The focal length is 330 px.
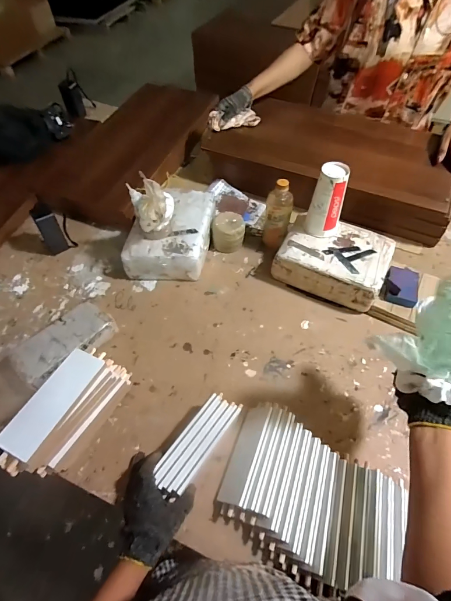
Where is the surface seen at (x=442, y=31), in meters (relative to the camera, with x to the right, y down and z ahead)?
(0.570, -0.708, 0.862)

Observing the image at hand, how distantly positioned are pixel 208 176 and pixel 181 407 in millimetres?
823

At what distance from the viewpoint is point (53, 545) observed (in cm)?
123.0

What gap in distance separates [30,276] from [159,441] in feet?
1.826

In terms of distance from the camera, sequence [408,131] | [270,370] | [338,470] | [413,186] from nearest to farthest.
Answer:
[338,470], [270,370], [413,186], [408,131]

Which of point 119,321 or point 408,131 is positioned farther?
point 408,131

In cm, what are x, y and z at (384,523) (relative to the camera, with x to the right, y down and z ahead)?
(25.4, 35.6, 52.4)

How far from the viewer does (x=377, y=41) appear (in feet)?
3.000

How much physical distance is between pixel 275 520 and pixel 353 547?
0.121 meters

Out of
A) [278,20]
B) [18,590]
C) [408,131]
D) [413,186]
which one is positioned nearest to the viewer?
[413,186]

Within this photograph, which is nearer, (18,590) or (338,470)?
(338,470)

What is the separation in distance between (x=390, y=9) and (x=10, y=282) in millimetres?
1232

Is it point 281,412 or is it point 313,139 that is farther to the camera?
point 313,139

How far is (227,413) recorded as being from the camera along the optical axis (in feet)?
2.027

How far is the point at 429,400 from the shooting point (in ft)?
1.556

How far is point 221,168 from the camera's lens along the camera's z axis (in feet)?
3.447

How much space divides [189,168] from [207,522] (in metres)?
1.040

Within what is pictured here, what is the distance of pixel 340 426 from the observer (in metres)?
0.669

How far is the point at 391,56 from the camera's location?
0.918 metres

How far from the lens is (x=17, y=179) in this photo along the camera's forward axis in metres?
0.945

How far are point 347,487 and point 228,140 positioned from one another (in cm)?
95.7

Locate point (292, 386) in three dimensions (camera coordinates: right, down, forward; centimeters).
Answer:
(14.5, 18.6, 71.2)

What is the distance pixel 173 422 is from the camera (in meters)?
0.665
